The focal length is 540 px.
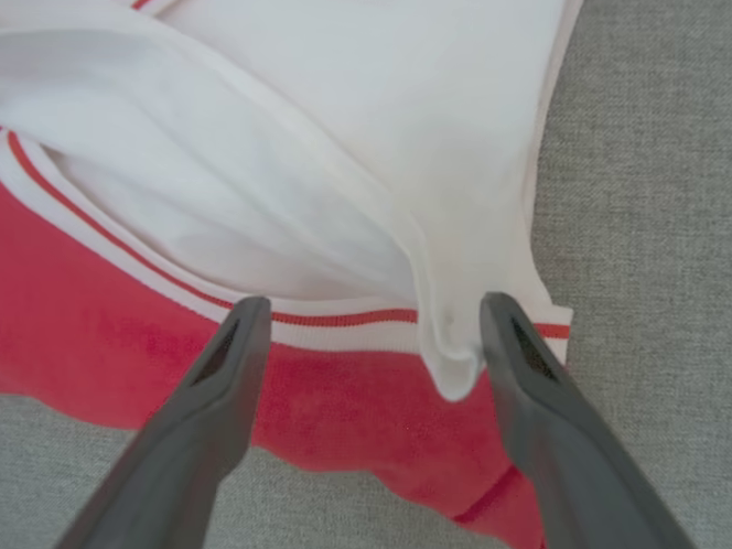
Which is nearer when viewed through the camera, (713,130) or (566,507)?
(566,507)

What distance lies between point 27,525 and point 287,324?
4.61 inches

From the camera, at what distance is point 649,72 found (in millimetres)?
144

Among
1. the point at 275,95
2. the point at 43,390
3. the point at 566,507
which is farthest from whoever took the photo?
the point at 43,390

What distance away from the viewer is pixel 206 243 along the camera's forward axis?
5.63 inches

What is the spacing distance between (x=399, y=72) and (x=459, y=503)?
0.116 meters

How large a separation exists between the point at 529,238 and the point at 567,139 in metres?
0.029

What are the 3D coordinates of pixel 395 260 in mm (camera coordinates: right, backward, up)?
(7, -130, 3)

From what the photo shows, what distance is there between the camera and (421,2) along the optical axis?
0.136 m

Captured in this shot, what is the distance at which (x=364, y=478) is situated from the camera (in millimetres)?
157

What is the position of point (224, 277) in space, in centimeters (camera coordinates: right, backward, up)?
(-3.7, -14.5, -0.1)

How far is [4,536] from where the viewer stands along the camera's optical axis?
0.579 ft

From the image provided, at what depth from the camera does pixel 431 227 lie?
0.133 meters

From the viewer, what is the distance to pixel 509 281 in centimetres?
13.5

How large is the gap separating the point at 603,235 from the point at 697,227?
2.5cm

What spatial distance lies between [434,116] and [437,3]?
28 millimetres

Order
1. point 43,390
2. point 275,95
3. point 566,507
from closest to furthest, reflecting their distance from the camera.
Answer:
point 566,507 → point 275,95 → point 43,390

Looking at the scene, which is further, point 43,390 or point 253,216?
point 43,390

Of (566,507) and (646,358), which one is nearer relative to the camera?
(566,507)

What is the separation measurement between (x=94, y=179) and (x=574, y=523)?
0.451 feet

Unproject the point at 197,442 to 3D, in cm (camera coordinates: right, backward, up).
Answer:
(-2.4, -7.7, -2.4)

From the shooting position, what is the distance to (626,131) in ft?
0.476

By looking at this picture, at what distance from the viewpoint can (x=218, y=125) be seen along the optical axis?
0.423ft
